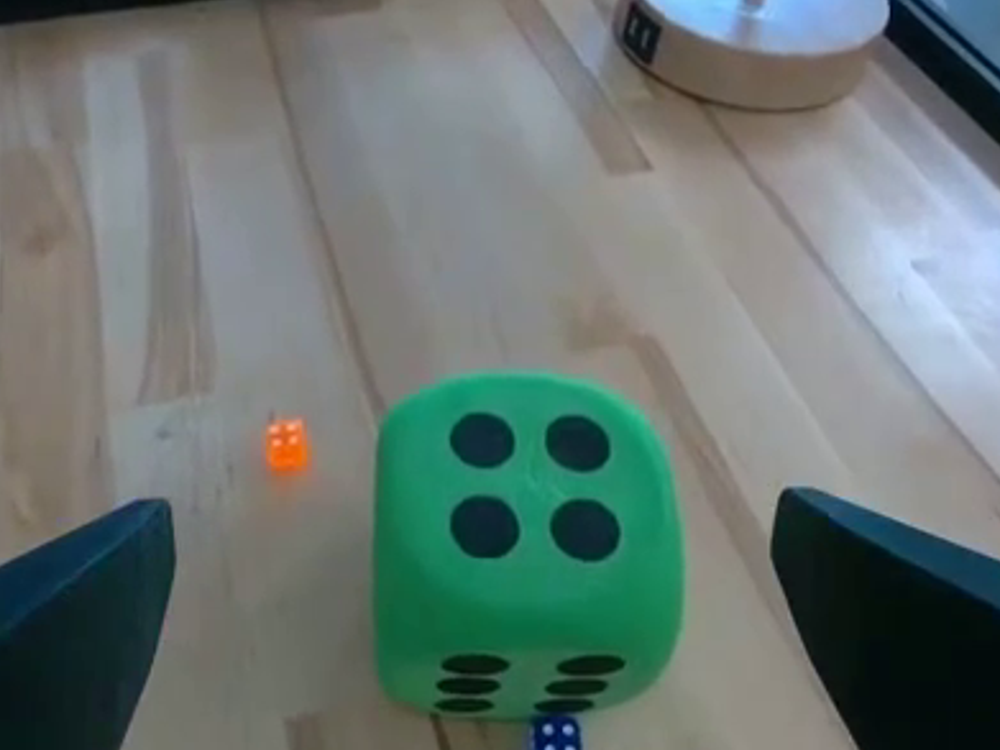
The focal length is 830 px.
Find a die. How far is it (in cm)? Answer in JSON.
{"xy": [525, 572], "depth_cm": 19.9}
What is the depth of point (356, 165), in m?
0.403
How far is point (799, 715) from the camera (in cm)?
25.9
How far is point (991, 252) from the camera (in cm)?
37.9
